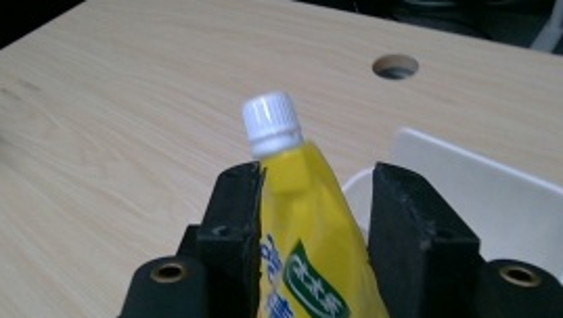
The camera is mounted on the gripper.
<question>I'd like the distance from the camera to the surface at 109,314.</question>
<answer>Roughly 33.9 centimetres</answer>
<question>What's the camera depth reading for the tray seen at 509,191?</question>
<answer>Roughly 26.5 centimetres</answer>
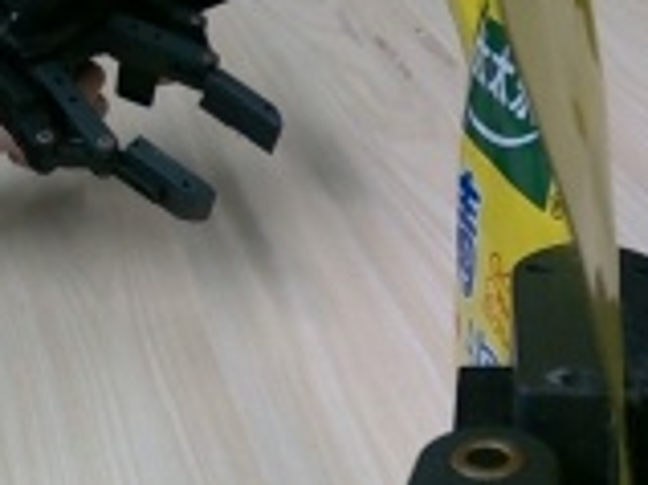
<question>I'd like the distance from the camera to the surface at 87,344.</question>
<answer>Roughly 44.3 centimetres</answer>
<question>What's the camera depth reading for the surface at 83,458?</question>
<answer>Roughly 39.8 centimetres</answer>
